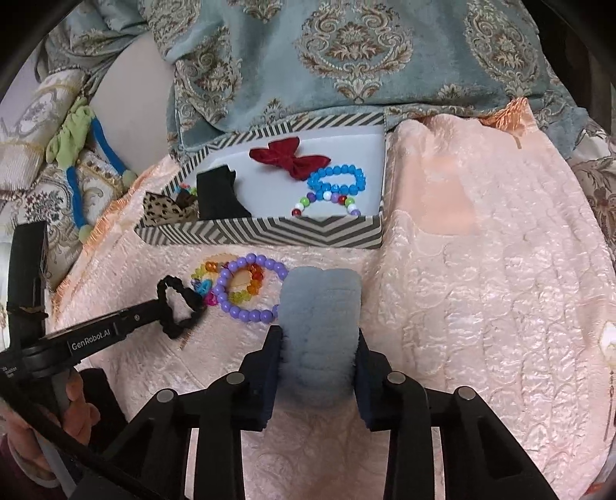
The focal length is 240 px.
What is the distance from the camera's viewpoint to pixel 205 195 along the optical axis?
0.245 meters

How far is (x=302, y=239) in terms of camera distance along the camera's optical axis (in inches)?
7.75

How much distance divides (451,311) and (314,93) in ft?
1.356

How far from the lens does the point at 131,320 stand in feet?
0.486

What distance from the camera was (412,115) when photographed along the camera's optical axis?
0.903ft

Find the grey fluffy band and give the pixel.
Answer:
[320,327]

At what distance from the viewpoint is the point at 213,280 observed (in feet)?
0.695

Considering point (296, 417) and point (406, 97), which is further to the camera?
point (406, 97)

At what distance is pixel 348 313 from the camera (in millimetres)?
111

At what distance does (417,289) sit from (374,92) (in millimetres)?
362

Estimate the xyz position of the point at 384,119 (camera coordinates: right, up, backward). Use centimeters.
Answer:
(10.1, 21.0, -26.1)

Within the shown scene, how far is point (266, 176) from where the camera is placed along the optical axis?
296 millimetres

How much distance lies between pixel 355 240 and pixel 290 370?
0.115 meters

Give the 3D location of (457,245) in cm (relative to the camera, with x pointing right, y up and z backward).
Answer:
(11.7, 2.2, -16.2)

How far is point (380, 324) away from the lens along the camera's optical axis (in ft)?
0.424

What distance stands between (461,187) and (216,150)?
0.411 meters

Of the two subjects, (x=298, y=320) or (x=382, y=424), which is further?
(x=298, y=320)

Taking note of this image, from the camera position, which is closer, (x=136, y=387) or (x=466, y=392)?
(x=466, y=392)
